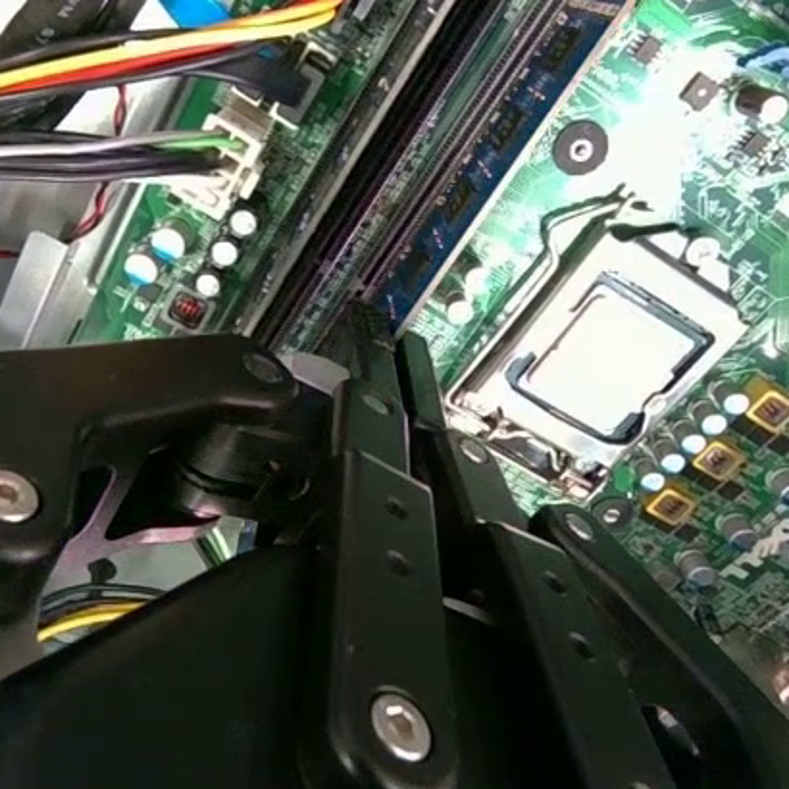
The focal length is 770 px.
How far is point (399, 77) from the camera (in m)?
0.153
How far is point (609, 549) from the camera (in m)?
0.122
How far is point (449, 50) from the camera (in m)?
0.155
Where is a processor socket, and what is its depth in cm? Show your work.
Pixel: (620, 326)
Endpoints: (528, 468), (679, 234)
Size in the image = sqrt((679 - 528)^2 + (468 - 234)^2) = 278 px
True size: about 7.1 cm
Depth = focal length * true size / size in the image = 770 * 7.1 / 278 = 19.7 cm
